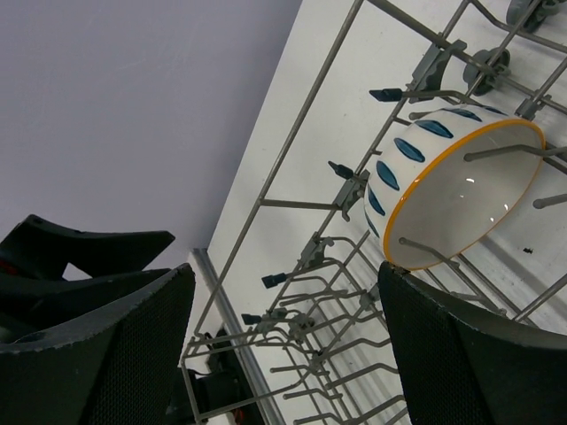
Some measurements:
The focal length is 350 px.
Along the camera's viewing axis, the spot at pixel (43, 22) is sixteen inches out.
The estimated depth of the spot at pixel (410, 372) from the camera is four inches.
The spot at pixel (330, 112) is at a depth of seventeen inches.
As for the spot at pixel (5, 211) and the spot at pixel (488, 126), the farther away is the spot at pixel (5, 211).
